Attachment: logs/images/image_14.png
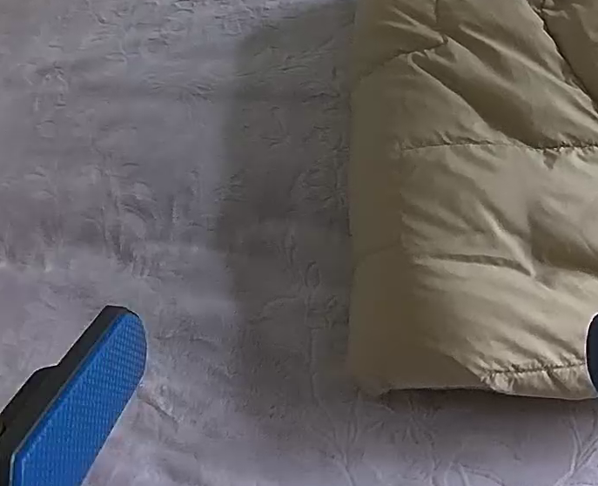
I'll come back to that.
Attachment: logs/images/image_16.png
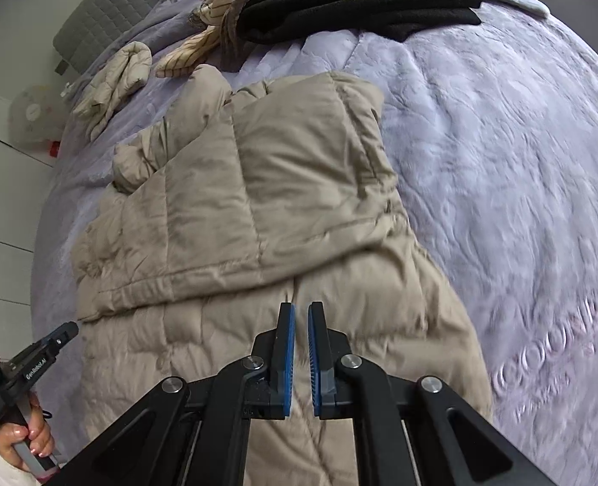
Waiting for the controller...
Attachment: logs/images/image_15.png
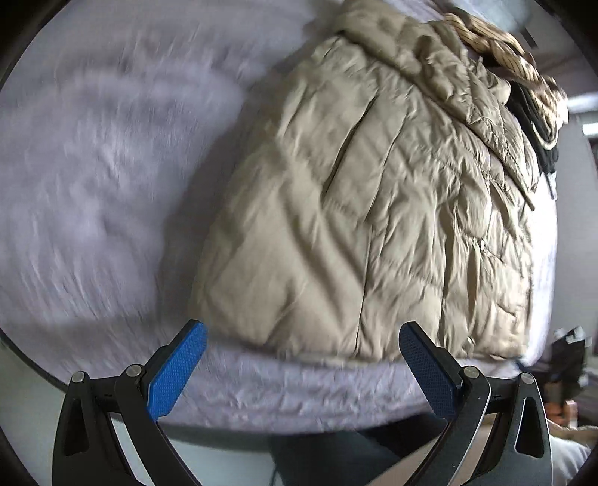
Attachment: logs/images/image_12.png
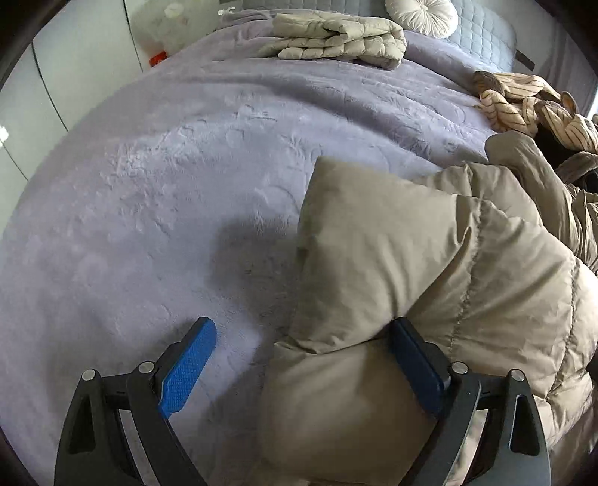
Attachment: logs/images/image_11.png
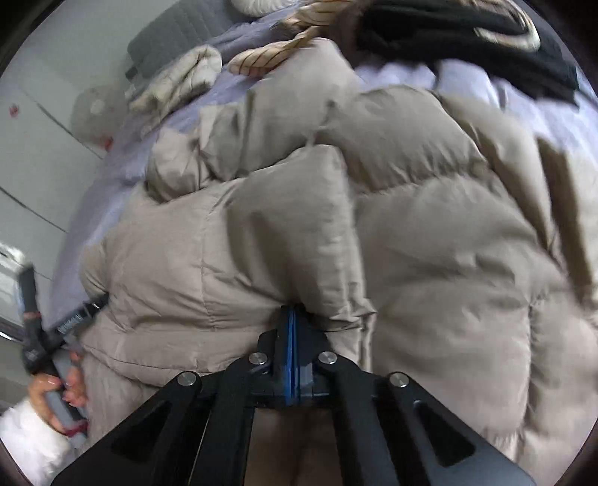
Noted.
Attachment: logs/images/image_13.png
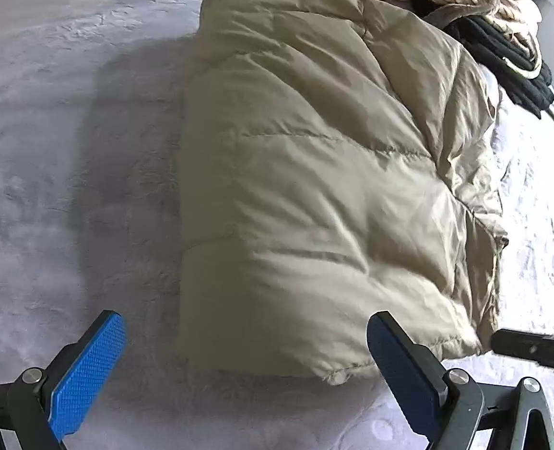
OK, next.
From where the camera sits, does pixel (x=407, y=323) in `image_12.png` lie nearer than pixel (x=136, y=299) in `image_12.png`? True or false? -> True
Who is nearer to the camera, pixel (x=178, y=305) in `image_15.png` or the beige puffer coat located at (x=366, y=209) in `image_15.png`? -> Pixel (x=178, y=305) in `image_15.png`
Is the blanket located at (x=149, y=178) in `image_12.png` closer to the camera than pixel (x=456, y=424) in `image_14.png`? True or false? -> True
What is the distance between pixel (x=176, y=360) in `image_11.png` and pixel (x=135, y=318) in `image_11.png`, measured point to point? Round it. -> 5 cm
